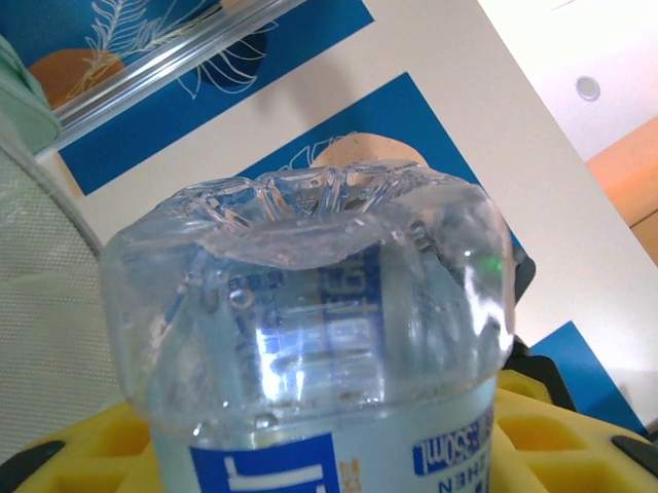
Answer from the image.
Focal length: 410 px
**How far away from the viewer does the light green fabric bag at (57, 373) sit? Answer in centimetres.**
27.1

